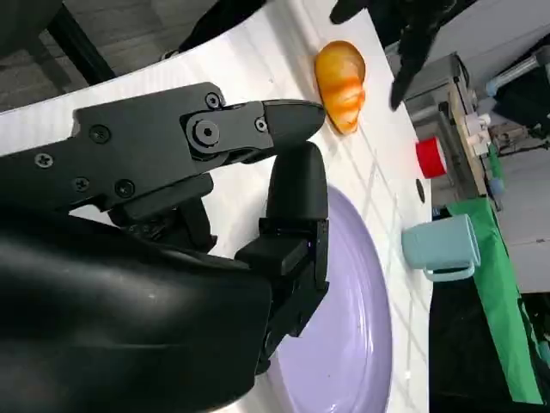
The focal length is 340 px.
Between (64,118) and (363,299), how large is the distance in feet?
0.950

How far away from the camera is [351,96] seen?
35.6 cm

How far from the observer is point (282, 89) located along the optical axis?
30.4 cm

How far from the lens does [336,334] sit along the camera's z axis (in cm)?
28.1

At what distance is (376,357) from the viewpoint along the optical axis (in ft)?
1.027

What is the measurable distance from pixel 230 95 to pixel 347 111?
16.5cm

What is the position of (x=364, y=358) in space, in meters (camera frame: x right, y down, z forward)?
(0.082, 0.136, 0.308)

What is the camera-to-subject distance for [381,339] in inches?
12.66

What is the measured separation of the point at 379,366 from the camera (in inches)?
12.11

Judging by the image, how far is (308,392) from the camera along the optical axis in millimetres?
233

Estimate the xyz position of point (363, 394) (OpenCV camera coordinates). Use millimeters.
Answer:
(76, 159, 287)

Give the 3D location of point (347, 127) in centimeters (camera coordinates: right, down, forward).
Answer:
(8.2, -9.2, 37.9)

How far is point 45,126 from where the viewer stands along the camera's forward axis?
14.5cm

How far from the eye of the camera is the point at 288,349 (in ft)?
0.742
